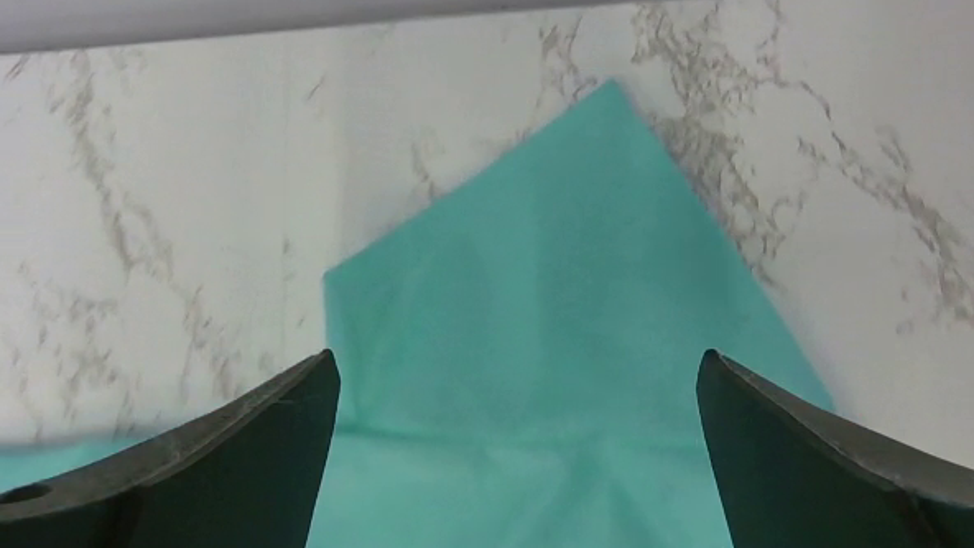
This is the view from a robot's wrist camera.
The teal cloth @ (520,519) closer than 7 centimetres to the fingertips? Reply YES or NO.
NO
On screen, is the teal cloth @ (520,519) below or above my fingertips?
below
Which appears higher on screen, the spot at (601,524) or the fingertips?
the fingertips
